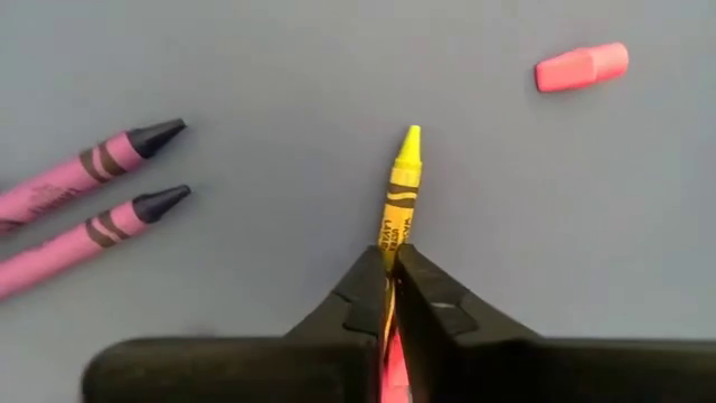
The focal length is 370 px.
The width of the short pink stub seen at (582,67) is 0.012 metres.
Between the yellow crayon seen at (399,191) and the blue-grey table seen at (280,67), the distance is 0.048 metres.
